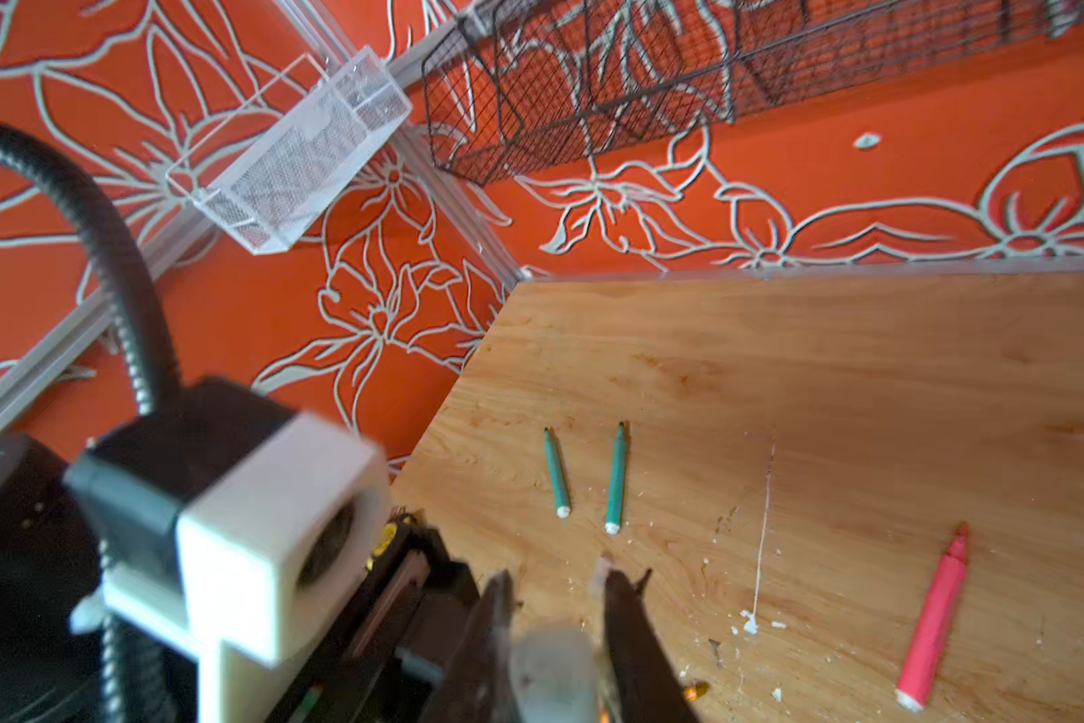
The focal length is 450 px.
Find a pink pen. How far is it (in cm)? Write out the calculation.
Position in the image: (941, 601)
Endpoints: (907, 708), (967, 524)
Span in pixels = √((967 − 907)² + (708 − 524)²) = 194 px
Actual span ≈ 12.8 cm
Distance = focal length × actual span ÷ span in pixels = 450 × 12.8 ÷ 194 = 29.7 cm
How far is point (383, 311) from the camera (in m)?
0.76
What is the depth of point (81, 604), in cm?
9.8
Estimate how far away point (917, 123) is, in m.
0.40
